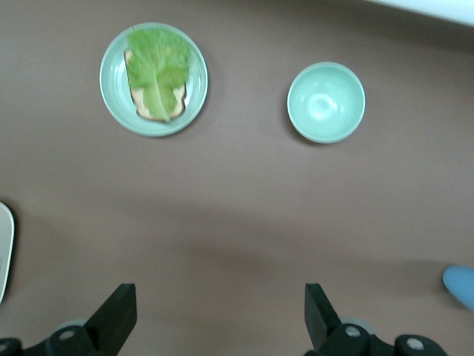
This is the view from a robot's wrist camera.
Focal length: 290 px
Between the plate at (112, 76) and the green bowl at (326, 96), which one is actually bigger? plate
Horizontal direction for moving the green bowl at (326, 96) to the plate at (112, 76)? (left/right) left
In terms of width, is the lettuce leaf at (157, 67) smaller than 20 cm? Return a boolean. True
